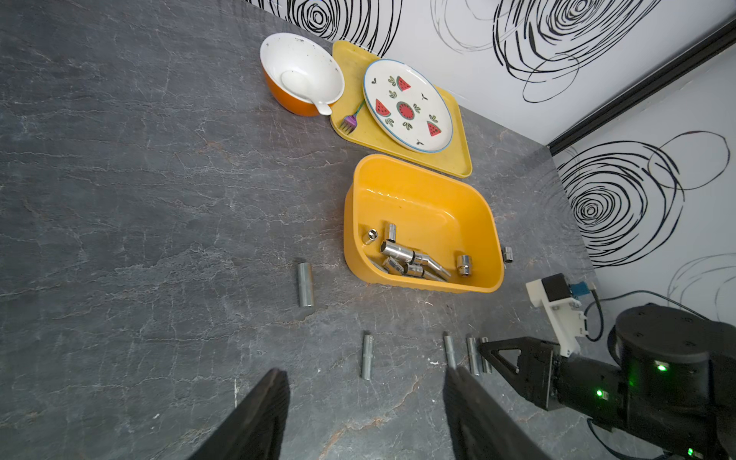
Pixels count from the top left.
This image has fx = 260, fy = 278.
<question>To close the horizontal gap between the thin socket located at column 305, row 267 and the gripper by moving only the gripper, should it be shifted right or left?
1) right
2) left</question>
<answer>2</answer>
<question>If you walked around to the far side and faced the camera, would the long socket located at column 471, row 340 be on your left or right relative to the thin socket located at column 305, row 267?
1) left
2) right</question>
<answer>1</answer>
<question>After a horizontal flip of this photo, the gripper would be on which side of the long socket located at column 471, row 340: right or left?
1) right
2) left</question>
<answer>1</answer>
